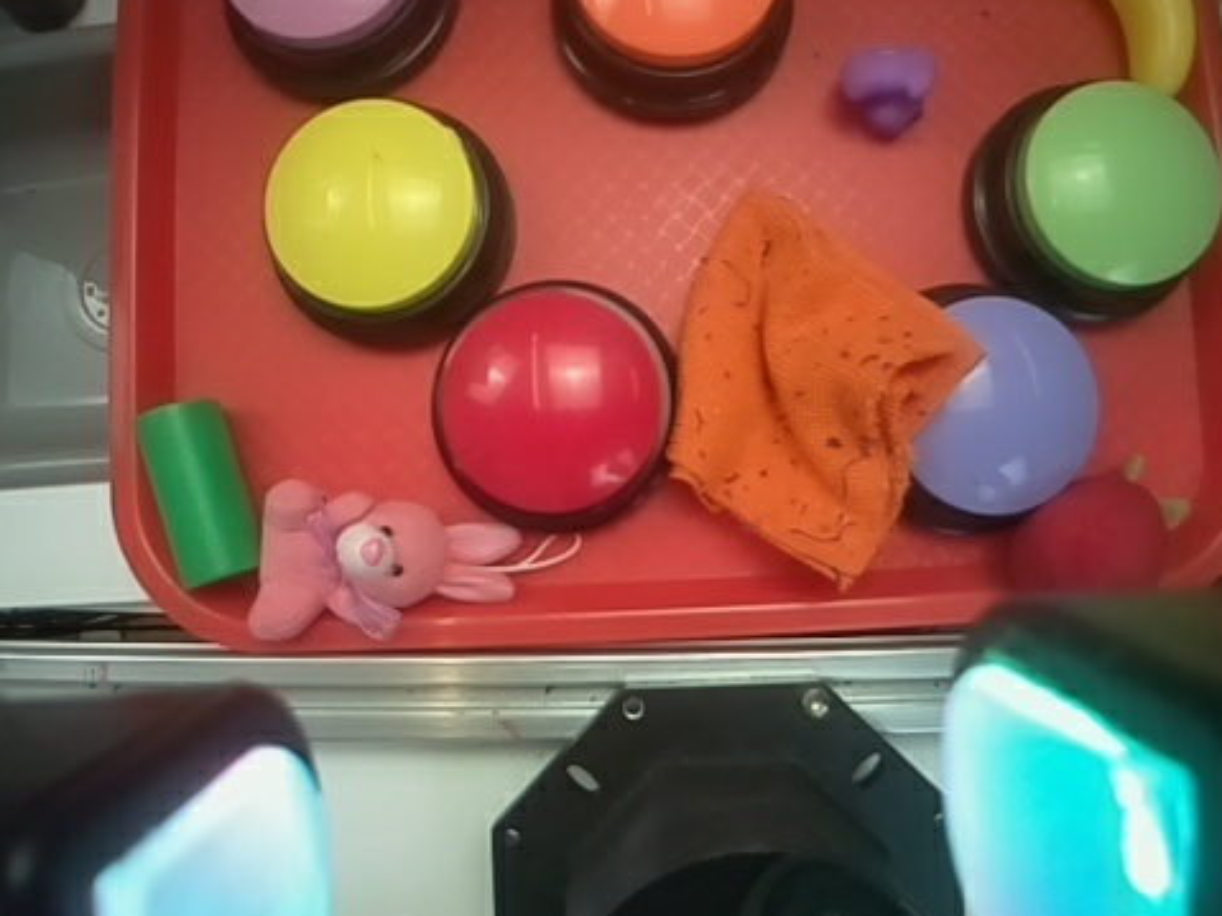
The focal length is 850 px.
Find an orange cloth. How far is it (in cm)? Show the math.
Pixel: (815, 386)
Edge pixels: (722, 512), (876, 266)
Span in pixels = sqrt((876 - 722)**2 + (512 - 266)**2) = 290 px
Real span ~ 9.7 cm
Depth = focal length * real span / span in pixels = 850 * 9.7 / 290 = 28.4 cm
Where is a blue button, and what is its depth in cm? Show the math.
Pixel: (1019, 406)
Edge pixels: (996, 525), (1022, 300)
Span in pixels = sqrt((1022 - 996)**2 + (525 - 300)**2) = 226 px
Real span ~ 7.5 cm
Depth = focal length * real span / span in pixels = 850 * 7.5 / 226 = 28.2 cm
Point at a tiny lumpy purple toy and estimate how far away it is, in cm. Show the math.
Pixel: (886, 88)
Edge pixels: (887, 49), (887, 139)
Span in pixels = 139 - 49 = 90 px
Real span ~ 3.1 cm
Depth = focal length * real span / span in pixels = 850 * 3.1 / 90 = 29.3 cm
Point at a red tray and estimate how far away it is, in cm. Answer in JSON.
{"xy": [639, 195], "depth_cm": 31.2}
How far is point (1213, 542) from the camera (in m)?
0.292
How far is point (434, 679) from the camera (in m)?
0.299
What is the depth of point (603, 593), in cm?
30.3
